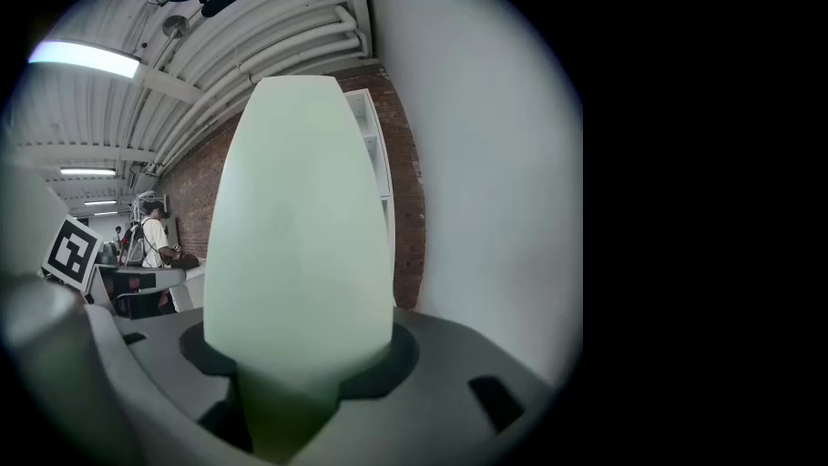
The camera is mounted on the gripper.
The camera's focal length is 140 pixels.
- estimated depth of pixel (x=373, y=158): 728 millimeters
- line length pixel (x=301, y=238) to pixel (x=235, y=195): 36 millimeters
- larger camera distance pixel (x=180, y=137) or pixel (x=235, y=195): pixel (x=180, y=137)
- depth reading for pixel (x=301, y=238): 54 millimeters
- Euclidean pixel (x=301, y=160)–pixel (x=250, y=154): 26 millimeters
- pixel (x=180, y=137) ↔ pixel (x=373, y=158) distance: 2480 millimeters
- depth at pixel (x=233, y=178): 61 millimeters
